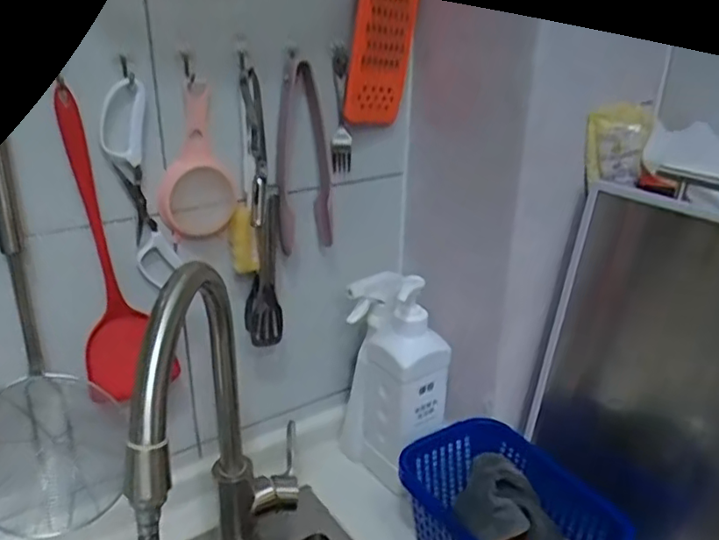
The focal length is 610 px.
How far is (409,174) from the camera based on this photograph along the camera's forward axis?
0.767m

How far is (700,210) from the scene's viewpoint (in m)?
0.551

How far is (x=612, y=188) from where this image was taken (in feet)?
2.045

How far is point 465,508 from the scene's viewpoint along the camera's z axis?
0.579 metres

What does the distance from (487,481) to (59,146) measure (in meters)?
0.501

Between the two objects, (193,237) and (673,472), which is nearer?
(193,237)

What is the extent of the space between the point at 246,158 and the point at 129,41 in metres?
0.154

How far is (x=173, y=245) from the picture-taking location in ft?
2.065

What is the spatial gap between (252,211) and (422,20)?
28.3cm

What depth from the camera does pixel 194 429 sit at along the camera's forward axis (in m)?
0.741

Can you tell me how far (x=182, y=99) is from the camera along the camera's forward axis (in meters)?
0.583

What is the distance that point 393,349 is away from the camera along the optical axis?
2.321 ft

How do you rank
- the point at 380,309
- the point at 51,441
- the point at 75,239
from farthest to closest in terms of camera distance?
the point at 380,309
the point at 51,441
the point at 75,239

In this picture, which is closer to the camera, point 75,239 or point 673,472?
point 75,239

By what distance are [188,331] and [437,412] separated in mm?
328

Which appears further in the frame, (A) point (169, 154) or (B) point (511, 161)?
(B) point (511, 161)

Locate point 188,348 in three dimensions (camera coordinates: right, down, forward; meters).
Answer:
(-0.196, 0.090, 0.700)

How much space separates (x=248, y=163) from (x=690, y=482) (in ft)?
2.409

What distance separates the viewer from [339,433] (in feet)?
2.833

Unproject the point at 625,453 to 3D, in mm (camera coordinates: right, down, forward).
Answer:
(373, 258, 855)

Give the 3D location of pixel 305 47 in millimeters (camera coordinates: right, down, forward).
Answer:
(-56, -232, 638)

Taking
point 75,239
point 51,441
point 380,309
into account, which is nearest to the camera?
point 75,239

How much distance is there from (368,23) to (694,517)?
0.810 meters
